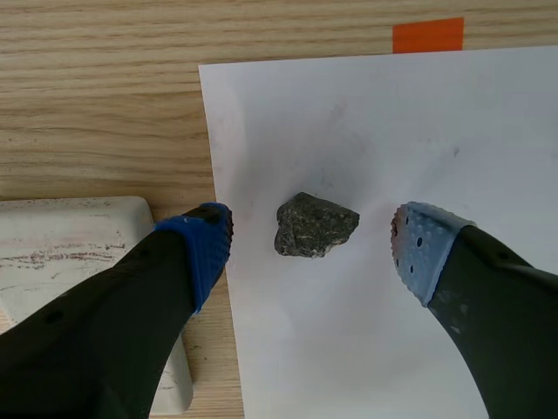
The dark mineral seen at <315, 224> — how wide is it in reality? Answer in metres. Probably around 0.024 metres.
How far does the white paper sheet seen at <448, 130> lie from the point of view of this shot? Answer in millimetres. Its depth is about 110 millimetres.
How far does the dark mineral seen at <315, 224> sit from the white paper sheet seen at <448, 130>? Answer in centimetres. Close to 5.3 centimetres.
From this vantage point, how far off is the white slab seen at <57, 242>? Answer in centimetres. Looks like 11.6 centimetres.
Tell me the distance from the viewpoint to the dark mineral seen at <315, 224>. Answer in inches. 4.2 inches.
